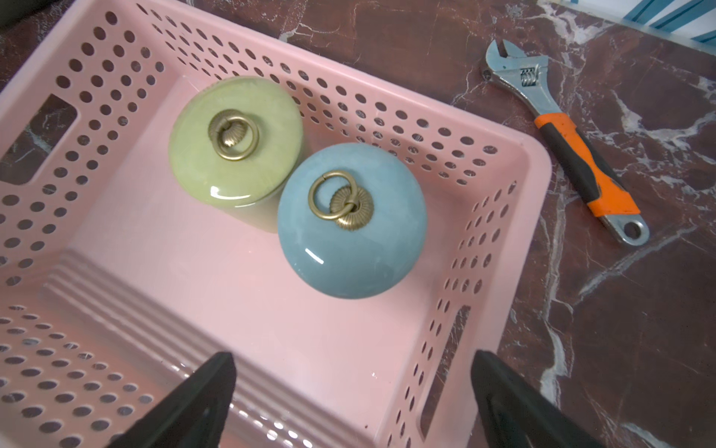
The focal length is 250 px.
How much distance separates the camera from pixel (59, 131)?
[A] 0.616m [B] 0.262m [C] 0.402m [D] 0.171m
[B] 0.262m
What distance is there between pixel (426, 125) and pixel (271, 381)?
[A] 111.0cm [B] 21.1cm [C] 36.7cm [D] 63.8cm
[B] 21.1cm
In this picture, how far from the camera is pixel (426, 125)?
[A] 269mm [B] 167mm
[B] 167mm
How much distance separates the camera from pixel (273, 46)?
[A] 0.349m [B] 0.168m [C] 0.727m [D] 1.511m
[B] 0.168m
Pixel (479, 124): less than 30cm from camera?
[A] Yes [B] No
[A] Yes
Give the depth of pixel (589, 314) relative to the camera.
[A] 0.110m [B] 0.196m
[B] 0.196m
